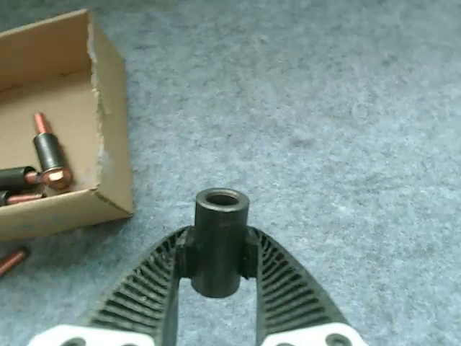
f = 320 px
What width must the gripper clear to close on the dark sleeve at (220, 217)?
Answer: It's about 1.8 cm across.
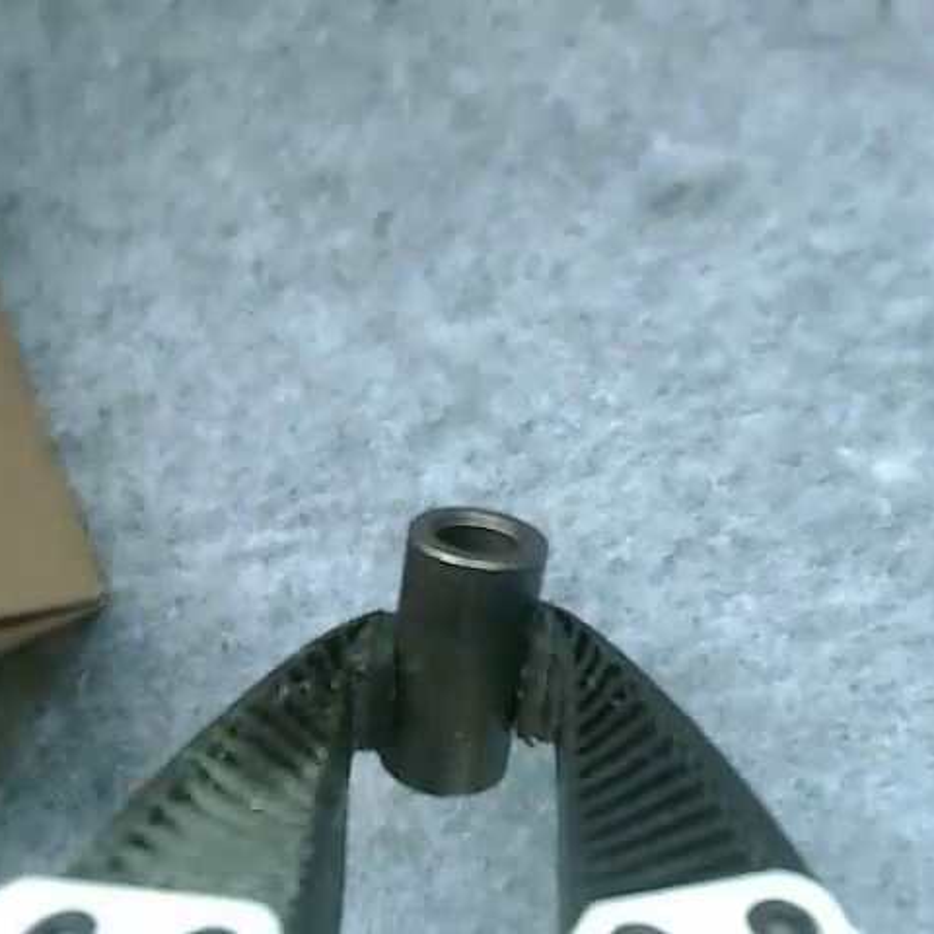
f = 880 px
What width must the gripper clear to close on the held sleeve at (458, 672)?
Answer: It's about 1.7 cm across.
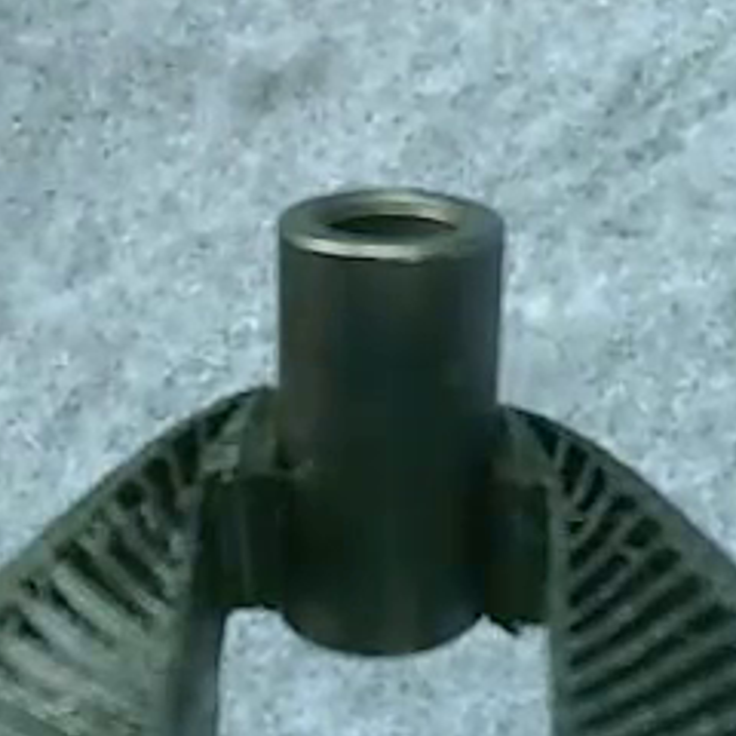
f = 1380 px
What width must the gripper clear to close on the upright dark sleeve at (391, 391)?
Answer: It's about 1.8 cm across.
